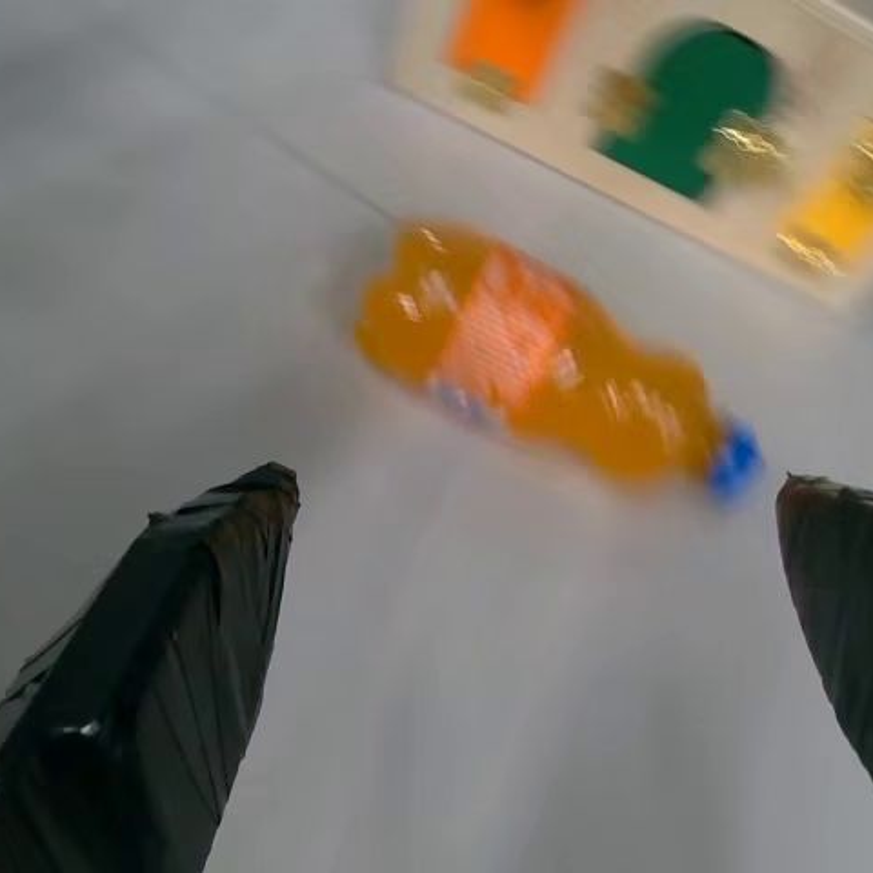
Let me know whether the orange-drink bottle located at column 468, row 319 exceeds 2.9 inches in width. (yes/no) Answer: no
Can you tell how far the orange-drink bottle located at column 468, row 319 is from the camera in inches? Roughly is fine. Just the number. Answer: 9
Give me a length estimate for the orange-drink bottle located at column 468, row 319. In inches, please. Roughly is fine. Just the number. Answer: 6
